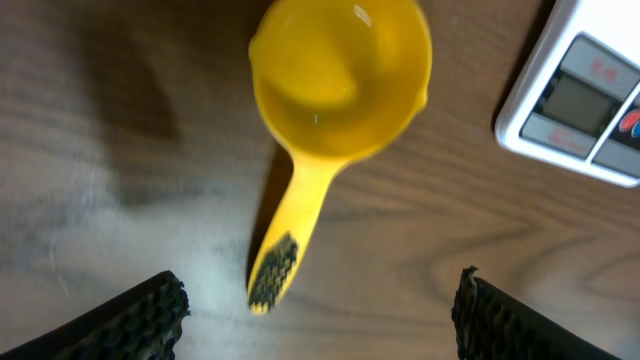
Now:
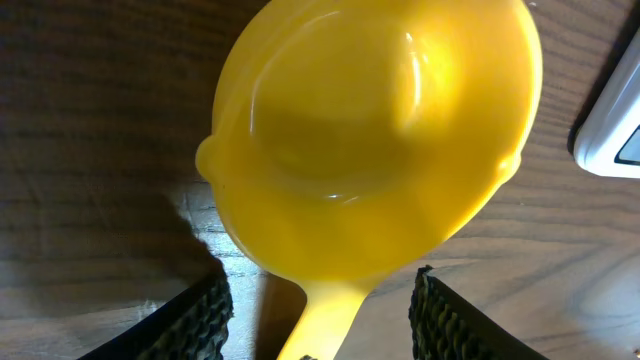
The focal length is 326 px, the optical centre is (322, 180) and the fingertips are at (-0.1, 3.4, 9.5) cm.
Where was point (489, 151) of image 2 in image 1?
[413, 86]
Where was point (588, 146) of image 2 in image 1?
[502, 125]
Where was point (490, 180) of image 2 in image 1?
[413, 103]
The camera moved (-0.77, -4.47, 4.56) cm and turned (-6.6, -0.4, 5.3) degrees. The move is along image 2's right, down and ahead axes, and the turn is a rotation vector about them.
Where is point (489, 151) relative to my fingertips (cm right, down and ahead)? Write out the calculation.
Match in image 1: (413, 86)
Lens distortion: small
Without the rotation = (413, 86) rotated by (6.6, 0.4, -5.3) degrees = (408, 35)
Disparity in y = 35 - 151 = -116 px
Pixels from centre = 35 - 180 = -145 px
Depth = (focal length * move down - pixels from centre * move ahead) / disparity = (326 * (-4.47) - (-145) * 4.56) / (-116) = (-1457.22 - (-661.2)) / (-116) = -796.02 / (-116) = 6.9 cm
Right of the camera = (x - centre x) * depth / focal length = (489 - 322) * 6.9 / 326 = 3.5 cm
Down from the camera = (y - centre y) * depth / focal length = (151 - 180) * 6.9 / 326 = -0.6 cm
Offset = (right, down, depth) - fingertips = (3.5, -0.6, 6.9) - (-0.1, 3.4, 9.5) = (3.6, -4.0, -2.6) cm
Between the fingers? no
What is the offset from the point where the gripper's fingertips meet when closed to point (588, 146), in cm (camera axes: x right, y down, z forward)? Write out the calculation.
Match in image 1: (502, 125)
Lens distortion: small
Without the rotation = (502, 125) rotated by (6.6, 0.4, -5.3) degrees = (503, 68)
Disparity in x = 503 - 588 = -85 px
Pixels from centre = 503 - 322 = 181 px
Depth = (focal length * move right - pixels from centre * move ahead) / disparity = (326 * (-0.77) - 181 * 4.56) / (-85) = (-251.02 - 825.36) / (-85) = -1076.38 / (-85) = 12.7 cm
Right of the camera = (x - centre x) * depth / focal length = (588 - 322) * 12.7 / 326 = 10.4 cm
Down from the camera = (y - centre y) * depth / focal length = (146 - 180) * 12.7 / 326 = -1.3 cm
Offset = (right, down, depth) - fingertips = (10.4, -1.3, 12.7) - (-0.1, 3.4, 9.5) = (10.5, -4.7, 3.2) cm
Between the fingers? no
